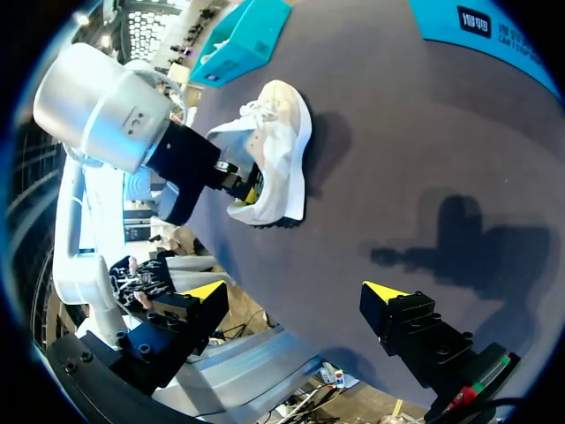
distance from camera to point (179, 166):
6.7 inches
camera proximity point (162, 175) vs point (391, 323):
point (391, 323)
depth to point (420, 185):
7.9 inches
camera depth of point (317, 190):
12.3 inches
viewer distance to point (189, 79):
19.3 inches
